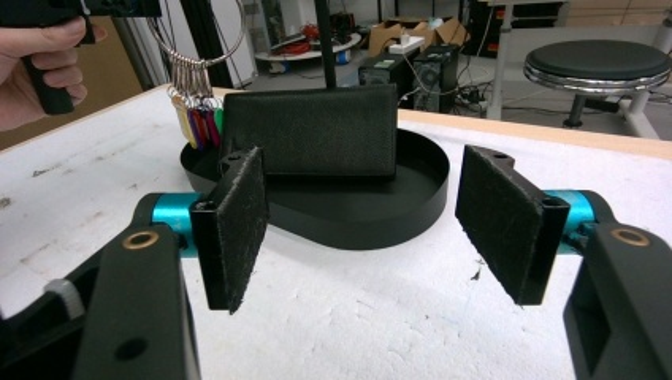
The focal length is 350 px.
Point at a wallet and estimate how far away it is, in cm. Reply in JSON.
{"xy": [322, 130], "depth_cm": 34.1}
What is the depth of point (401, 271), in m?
0.247
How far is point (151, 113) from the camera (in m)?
0.591
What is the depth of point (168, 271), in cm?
6.1
